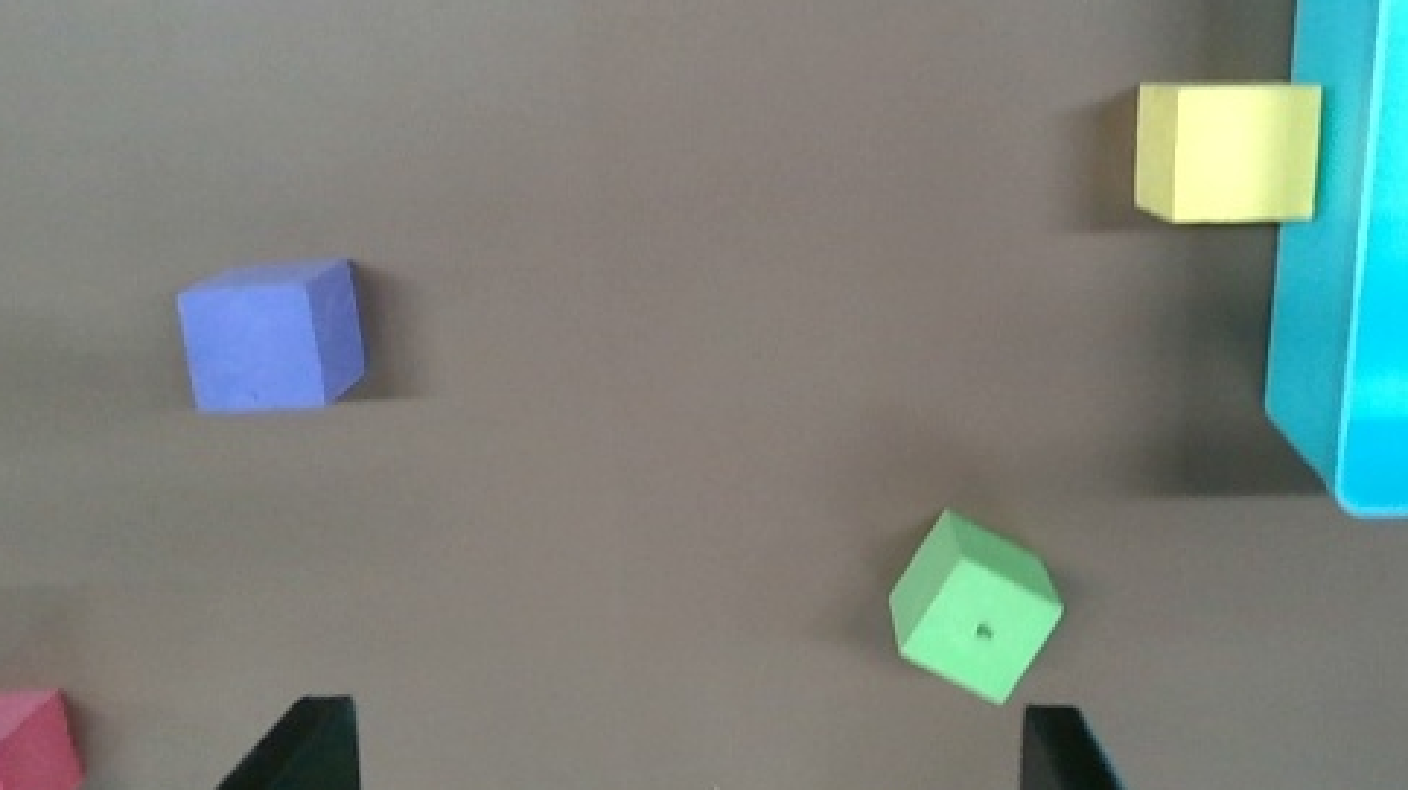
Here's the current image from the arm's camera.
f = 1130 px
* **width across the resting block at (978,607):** 7.9 cm.
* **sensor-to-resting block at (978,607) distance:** 55.4 cm.
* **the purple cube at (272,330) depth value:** 52.3 cm.
